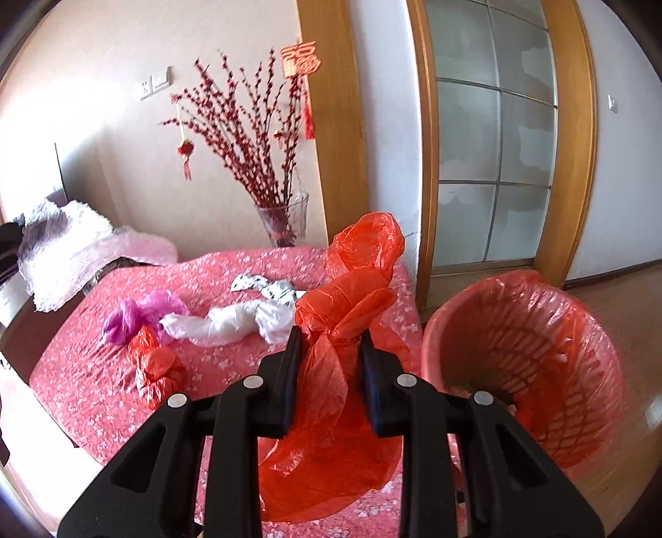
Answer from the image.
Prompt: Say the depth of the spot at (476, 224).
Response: 1.259 m

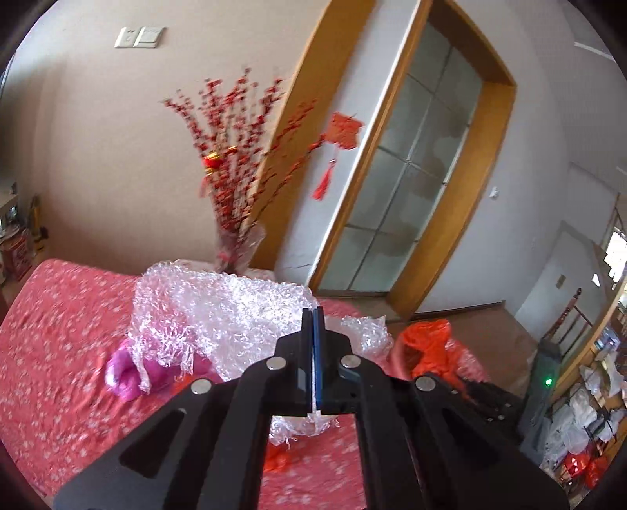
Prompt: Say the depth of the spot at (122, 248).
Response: 0.766 m

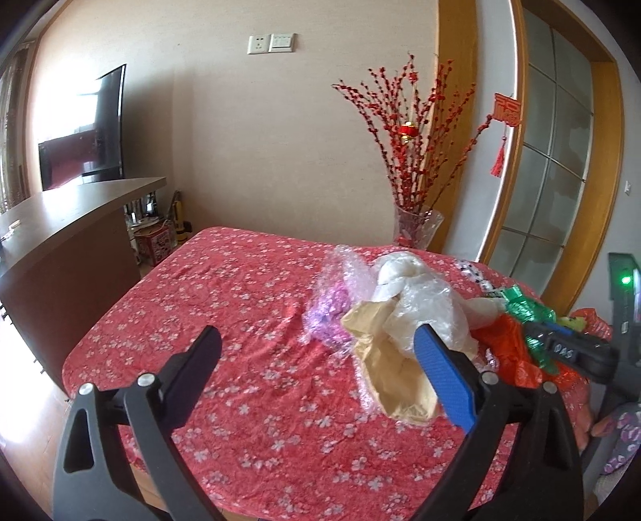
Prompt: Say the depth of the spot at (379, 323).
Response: 0.167 m

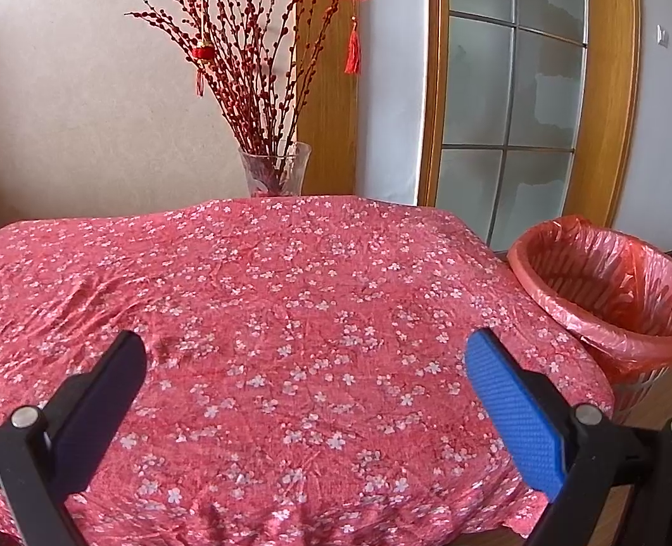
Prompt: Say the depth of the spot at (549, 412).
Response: 0.074 m

